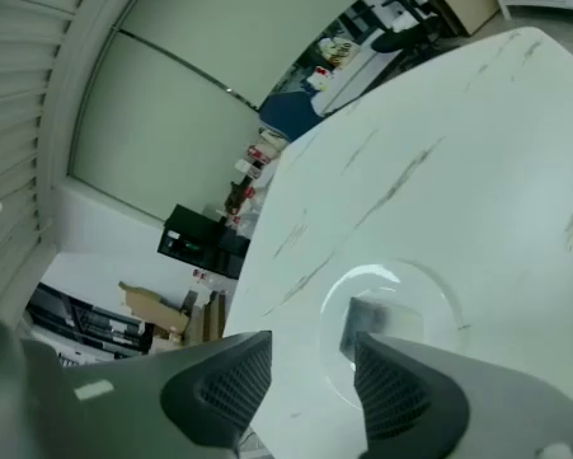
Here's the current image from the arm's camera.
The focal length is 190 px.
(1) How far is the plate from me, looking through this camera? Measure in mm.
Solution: 151 mm.
